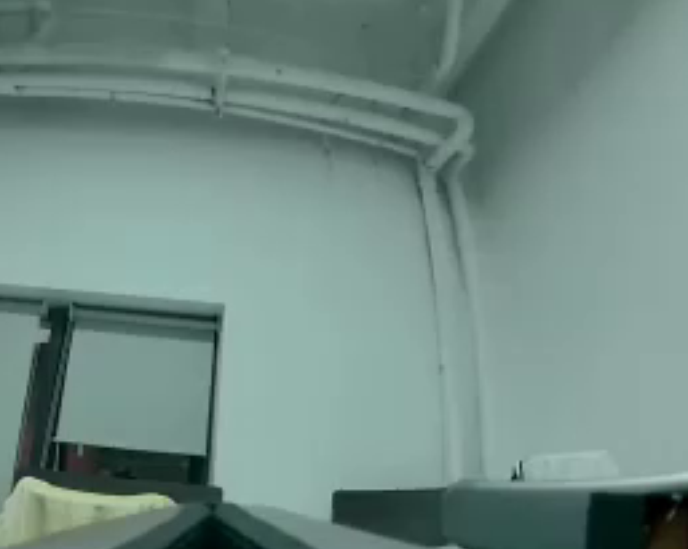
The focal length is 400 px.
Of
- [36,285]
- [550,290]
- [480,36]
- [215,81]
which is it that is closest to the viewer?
[36,285]

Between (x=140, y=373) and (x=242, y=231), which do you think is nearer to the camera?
(x=140, y=373)

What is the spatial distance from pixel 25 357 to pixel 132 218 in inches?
32.28

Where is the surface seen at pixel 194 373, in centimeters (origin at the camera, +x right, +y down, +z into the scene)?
(-66.2, 45.2, 170.2)

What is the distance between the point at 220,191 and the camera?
75.84 inches

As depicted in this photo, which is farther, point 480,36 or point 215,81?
point 480,36

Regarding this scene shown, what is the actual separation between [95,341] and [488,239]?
212.4cm

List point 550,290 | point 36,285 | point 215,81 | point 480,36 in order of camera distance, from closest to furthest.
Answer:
point 36,285
point 215,81
point 550,290
point 480,36

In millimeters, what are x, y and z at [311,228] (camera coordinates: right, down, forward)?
(-154, -228, 2036)

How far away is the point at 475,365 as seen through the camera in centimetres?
206.1

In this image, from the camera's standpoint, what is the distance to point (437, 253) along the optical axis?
224.9 centimetres

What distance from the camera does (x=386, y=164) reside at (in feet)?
7.965

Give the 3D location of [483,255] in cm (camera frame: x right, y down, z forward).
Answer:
(78.2, -10.8, 235.4)

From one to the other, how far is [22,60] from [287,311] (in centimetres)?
173.2

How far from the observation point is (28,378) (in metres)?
1.332

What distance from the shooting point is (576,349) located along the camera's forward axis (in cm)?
173.0

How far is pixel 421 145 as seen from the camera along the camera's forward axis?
7.992 feet

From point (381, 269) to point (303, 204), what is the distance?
50.7cm

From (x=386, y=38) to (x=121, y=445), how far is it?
2.760 meters

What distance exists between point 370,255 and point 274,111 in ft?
2.921

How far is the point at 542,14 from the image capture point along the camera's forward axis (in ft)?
6.858

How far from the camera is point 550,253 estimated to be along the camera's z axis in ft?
6.415
